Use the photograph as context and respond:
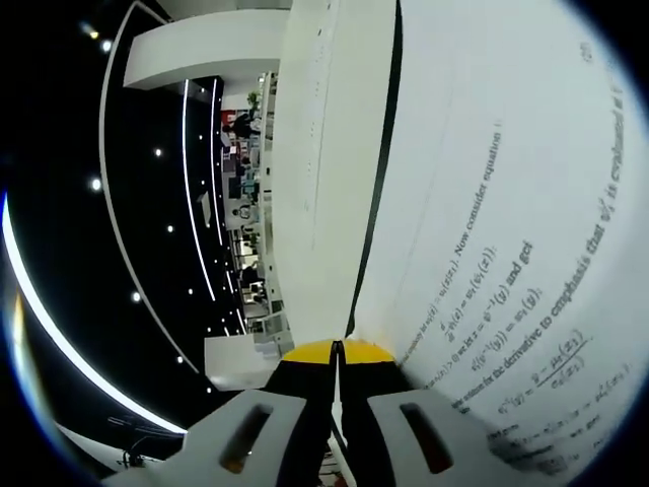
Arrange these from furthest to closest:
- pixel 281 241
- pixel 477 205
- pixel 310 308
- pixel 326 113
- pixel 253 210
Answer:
pixel 253 210, pixel 281 241, pixel 310 308, pixel 326 113, pixel 477 205

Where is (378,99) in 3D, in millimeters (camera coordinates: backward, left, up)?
(-85, -22, 72)

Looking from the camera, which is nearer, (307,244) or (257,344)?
(307,244)

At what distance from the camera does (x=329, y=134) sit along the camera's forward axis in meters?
0.155

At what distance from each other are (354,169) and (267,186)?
6.927 feet

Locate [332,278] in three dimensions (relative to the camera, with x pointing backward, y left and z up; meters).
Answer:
(-0.182, 0.001, -0.026)

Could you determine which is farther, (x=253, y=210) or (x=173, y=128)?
(x=253, y=210)

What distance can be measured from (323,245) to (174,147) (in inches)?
206.39

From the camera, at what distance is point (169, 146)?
3.184 metres

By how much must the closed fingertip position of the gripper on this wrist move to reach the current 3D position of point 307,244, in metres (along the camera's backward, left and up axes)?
(-0.135, 0.035, 0.067)

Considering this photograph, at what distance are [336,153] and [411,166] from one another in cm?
9.1

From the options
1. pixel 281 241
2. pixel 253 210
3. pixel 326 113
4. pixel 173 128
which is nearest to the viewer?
pixel 326 113

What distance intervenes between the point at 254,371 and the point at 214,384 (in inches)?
44.61

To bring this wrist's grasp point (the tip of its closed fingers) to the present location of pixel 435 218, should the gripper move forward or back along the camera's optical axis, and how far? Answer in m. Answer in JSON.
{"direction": "back", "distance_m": 0.066}

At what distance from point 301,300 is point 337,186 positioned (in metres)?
0.242

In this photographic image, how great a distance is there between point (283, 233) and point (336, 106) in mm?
385

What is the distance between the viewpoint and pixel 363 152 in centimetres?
10.7

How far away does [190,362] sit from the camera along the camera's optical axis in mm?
2973

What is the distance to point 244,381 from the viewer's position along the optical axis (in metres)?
3.605

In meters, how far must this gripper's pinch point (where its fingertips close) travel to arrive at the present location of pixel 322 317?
0.101

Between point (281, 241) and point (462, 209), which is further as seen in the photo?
point (281, 241)

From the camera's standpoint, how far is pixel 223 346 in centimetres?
380.7

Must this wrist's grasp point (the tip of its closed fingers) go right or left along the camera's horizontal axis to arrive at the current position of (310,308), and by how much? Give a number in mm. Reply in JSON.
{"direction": "left", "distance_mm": 35}

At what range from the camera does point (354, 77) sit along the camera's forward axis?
4.03 inches

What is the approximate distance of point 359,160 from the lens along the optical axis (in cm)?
11.3

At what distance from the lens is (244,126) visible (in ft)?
11.041

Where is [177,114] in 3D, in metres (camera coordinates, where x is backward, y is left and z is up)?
(-3.095, 3.451, 2.973)
